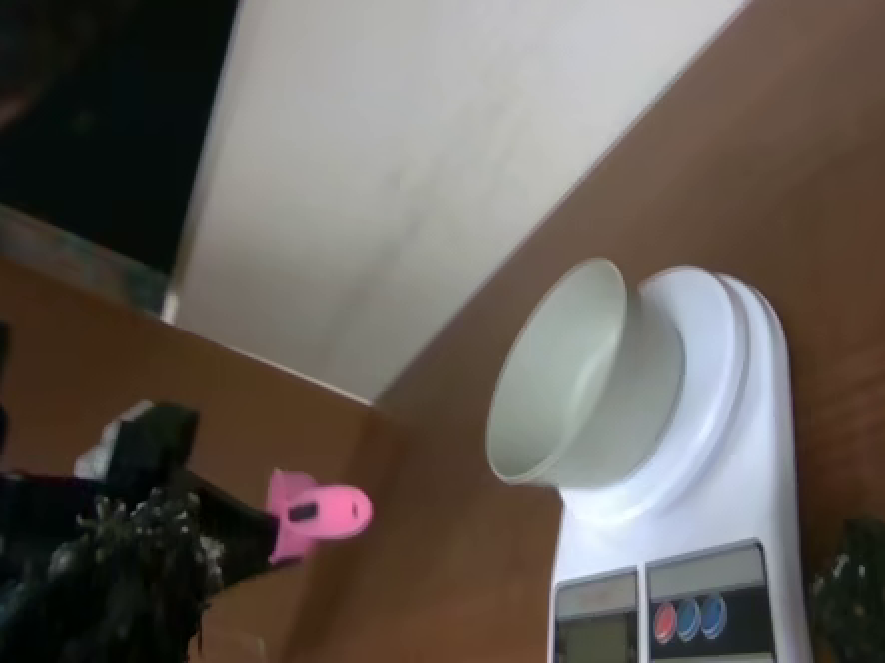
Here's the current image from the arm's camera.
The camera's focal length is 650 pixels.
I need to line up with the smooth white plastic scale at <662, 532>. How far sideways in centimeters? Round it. Right by 6 cm.
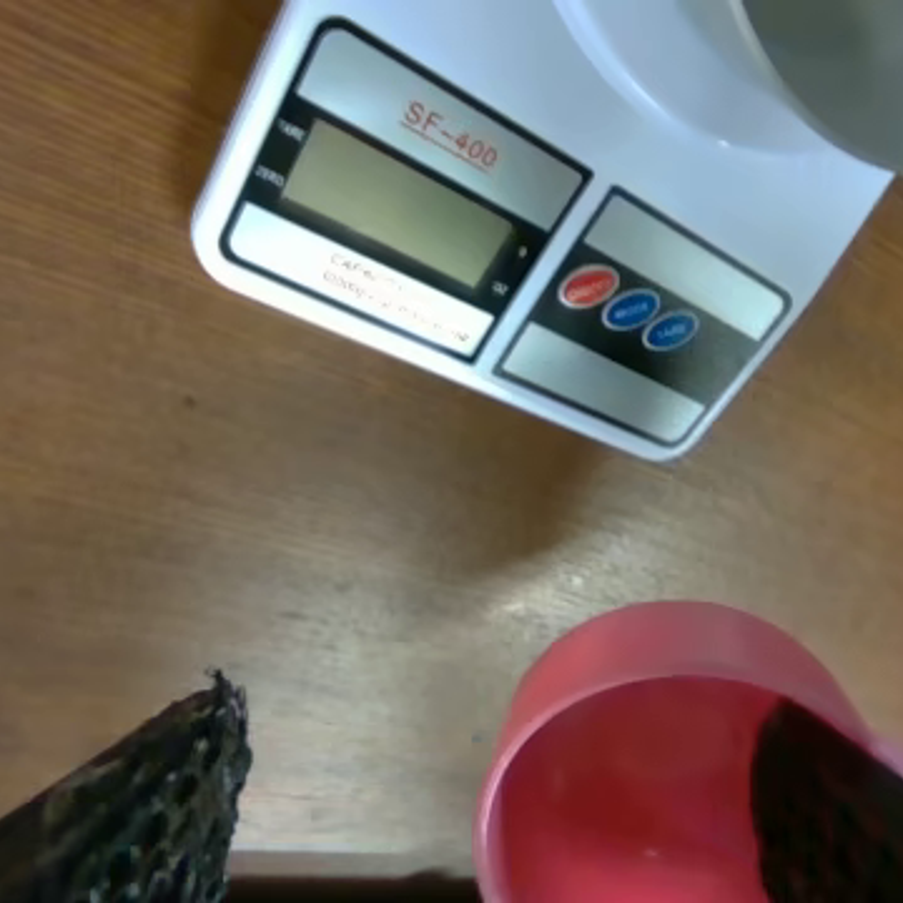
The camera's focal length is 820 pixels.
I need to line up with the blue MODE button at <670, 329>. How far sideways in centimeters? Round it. Right by 4 cm.
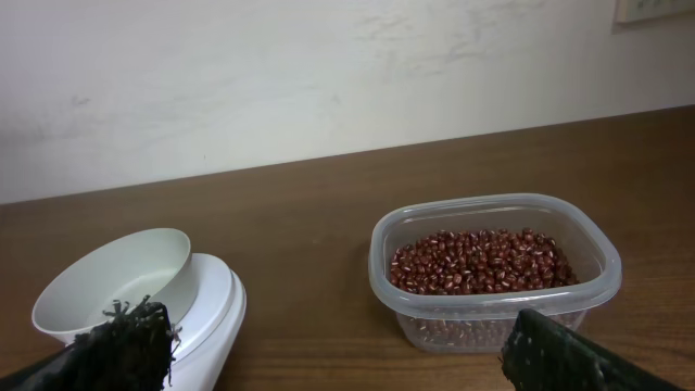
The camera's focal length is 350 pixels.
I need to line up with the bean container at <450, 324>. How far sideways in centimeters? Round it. Right by 7 cm.
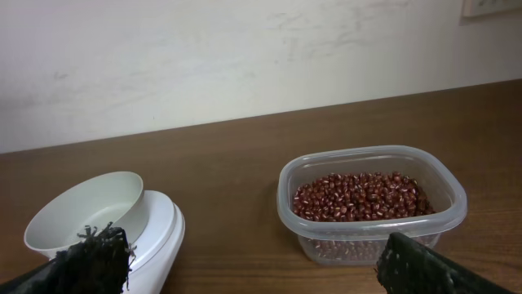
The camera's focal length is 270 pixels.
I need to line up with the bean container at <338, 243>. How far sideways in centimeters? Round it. Right by 7 cm.
